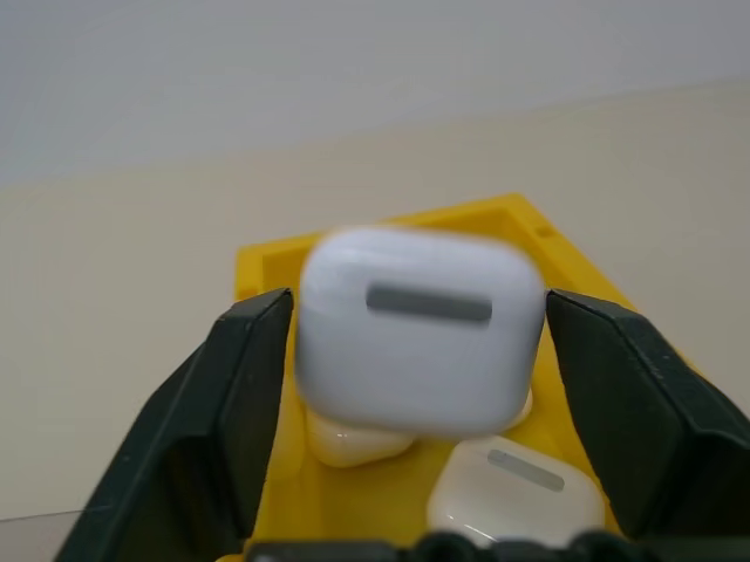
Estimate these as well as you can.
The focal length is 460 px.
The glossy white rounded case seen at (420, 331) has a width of 5 cm.
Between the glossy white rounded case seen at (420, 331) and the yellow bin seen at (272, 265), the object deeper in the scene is the yellow bin.
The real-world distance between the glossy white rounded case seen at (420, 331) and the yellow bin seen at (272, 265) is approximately 10 cm.
